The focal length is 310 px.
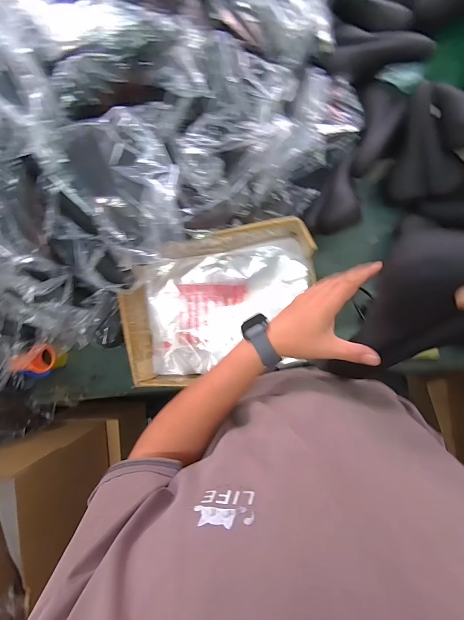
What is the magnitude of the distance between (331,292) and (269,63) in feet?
1.703

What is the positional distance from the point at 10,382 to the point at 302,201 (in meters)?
0.946

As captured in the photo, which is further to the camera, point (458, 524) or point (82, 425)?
point (82, 425)

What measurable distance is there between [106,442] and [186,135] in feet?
3.021

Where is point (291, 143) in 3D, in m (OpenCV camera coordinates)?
(0.126, -0.354, 0.652)

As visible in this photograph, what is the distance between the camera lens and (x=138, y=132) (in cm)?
50.5

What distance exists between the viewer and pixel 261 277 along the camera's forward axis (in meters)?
0.753

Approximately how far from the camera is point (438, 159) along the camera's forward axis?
2.186 ft

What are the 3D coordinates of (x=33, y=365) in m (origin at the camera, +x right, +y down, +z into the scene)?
(-0.548, 0.152, 0.845)

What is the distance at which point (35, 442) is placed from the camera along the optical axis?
957mm

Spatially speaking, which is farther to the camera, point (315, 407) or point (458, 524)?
point (315, 407)

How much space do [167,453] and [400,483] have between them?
0.273 m

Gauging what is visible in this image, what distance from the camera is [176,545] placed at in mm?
217

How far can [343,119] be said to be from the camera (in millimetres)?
705

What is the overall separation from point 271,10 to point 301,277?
53.3 centimetres

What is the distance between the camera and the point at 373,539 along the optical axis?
202 millimetres

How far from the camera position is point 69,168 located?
1.817 feet

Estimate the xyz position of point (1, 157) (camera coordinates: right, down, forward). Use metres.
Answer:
(-0.396, -0.262, 0.524)

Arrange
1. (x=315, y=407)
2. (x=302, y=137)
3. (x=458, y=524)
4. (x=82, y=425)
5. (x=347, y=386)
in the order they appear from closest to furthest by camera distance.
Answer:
(x=458, y=524) < (x=315, y=407) < (x=347, y=386) < (x=302, y=137) < (x=82, y=425)

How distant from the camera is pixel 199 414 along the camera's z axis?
1.376 feet

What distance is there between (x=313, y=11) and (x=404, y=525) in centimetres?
92.2

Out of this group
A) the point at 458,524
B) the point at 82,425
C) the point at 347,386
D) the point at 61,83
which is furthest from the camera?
the point at 82,425

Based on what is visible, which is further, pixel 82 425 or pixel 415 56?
pixel 82 425
